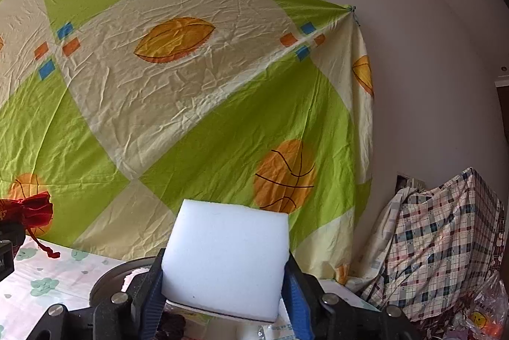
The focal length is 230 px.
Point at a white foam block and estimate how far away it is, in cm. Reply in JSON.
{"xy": [225, 256], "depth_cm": 9.8}
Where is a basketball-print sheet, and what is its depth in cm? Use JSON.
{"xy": [127, 97], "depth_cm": 36.9}
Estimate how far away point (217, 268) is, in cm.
9.5
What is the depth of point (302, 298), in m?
0.074
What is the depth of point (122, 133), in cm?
37.8
